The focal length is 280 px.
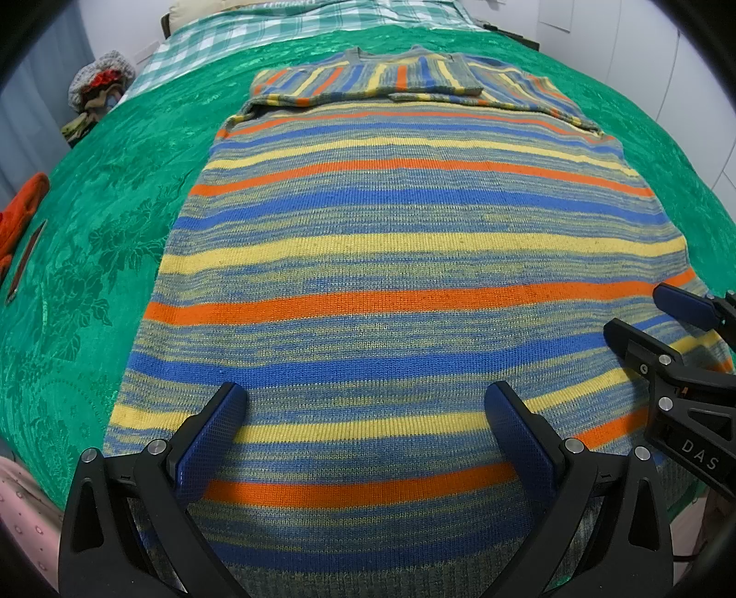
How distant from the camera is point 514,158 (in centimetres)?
14.7

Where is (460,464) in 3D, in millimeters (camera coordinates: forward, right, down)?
(83, 33, 55)

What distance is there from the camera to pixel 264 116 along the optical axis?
0.206m

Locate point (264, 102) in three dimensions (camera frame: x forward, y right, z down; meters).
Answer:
(0.198, -0.089, -0.183)

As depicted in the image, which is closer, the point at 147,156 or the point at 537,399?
the point at 537,399

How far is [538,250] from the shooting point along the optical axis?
116 millimetres

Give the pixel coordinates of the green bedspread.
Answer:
(92,239)

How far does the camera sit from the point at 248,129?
186 mm

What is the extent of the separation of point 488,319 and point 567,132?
0.214 m

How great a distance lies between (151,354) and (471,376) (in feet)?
0.454

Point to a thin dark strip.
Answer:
(23, 262)

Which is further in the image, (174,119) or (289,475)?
(174,119)

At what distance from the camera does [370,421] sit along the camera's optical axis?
0.092m

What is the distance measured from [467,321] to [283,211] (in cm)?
10.2

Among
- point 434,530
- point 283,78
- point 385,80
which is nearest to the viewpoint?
point 434,530

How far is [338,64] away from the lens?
0.884ft

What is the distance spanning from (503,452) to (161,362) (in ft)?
0.475

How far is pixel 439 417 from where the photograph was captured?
91 millimetres

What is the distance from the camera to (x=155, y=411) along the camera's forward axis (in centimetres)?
9.3

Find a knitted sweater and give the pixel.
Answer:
(405, 257)
